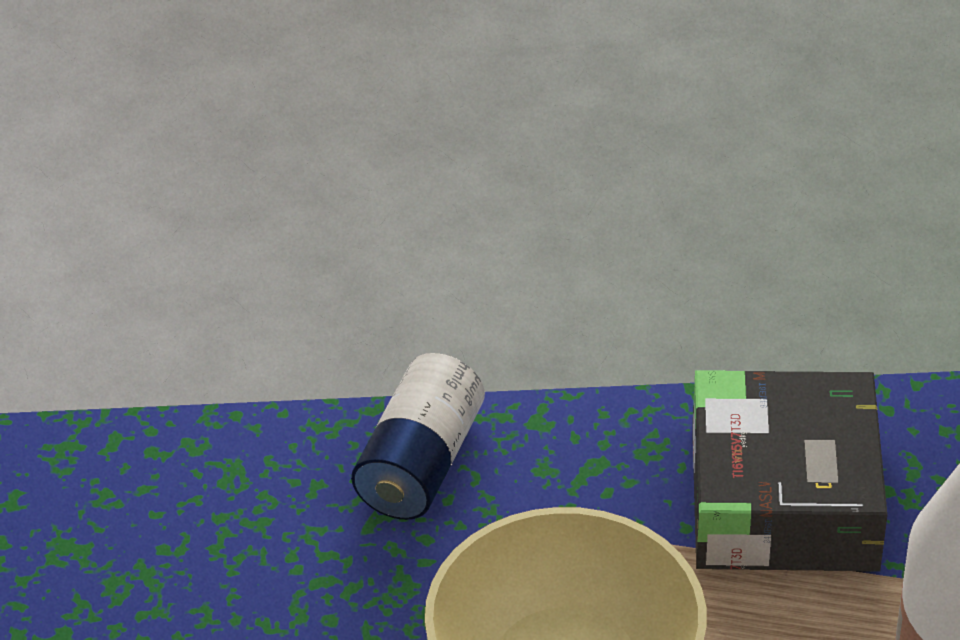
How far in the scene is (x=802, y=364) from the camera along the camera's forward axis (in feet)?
7.37

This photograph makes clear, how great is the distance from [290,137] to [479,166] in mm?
181

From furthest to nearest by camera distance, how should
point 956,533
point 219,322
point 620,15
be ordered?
point 620,15
point 219,322
point 956,533

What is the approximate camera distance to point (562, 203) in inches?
94.35

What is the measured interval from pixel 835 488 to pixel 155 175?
1.51m

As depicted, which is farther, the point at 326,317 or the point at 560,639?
the point at 326,317

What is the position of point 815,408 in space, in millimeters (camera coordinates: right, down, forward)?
(129, 34, 1030)

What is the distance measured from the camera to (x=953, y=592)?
0.82 metres

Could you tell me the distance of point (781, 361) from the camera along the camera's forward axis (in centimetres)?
224.9

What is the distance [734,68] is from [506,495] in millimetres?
1528

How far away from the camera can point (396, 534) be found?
103.5 centimetres

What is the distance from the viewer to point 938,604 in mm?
829

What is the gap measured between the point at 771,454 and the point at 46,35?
1.69 metres

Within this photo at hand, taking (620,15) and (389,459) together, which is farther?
(620,15)

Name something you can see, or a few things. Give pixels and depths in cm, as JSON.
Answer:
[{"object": "box", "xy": [787, 471], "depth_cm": 100.7}]

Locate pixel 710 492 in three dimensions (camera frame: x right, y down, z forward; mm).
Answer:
(86, 65, 1000)

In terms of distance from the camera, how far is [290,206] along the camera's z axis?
240.2cm

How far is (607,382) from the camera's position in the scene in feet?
7.34
